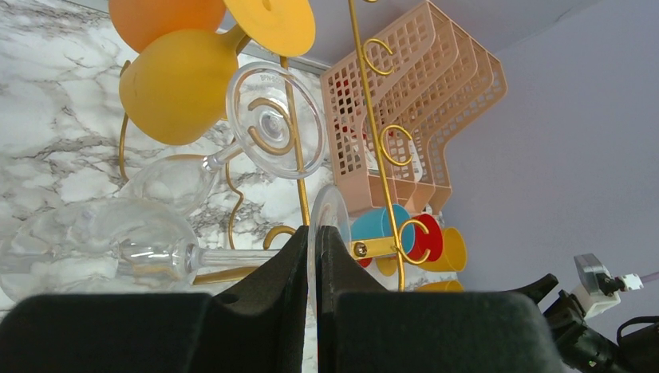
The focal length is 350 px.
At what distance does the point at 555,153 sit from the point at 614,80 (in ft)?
0.615

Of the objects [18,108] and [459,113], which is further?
[459,113]

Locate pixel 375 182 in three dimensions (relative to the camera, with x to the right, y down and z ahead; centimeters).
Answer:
(8.9, -0.8, 67.6)

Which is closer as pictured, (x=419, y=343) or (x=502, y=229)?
(x=419, y=343)

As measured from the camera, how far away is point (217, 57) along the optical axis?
0.254 m

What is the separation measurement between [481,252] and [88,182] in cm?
91.4

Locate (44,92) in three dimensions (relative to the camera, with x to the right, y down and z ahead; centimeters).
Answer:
(-34.0, -11.2, 40.9)

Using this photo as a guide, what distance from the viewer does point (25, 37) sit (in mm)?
412

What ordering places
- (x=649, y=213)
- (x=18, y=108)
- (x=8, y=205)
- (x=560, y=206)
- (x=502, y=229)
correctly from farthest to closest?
(x=502, y=229) > (x=560, y=206) > (x=649, y=213) > (x=18, y=108) > (x=8, y=205)

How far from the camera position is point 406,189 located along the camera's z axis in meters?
0.747

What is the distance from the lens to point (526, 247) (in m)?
0.873

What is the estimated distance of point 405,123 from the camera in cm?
78.6

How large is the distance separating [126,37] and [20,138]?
0.196m

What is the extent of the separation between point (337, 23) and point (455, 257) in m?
0.501

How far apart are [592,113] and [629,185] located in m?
0.175

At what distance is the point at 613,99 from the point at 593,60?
3.91 inches

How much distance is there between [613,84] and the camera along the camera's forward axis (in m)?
0.743

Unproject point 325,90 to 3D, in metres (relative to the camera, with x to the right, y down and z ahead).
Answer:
(-0.010, -0.211, 0.762)

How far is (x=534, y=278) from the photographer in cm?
86.0

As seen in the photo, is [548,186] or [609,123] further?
[548,186]

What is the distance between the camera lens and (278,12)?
22.2 cm

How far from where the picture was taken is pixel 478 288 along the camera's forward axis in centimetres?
96.0

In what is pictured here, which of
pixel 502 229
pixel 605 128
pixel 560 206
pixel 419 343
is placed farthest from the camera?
pixel 502 229
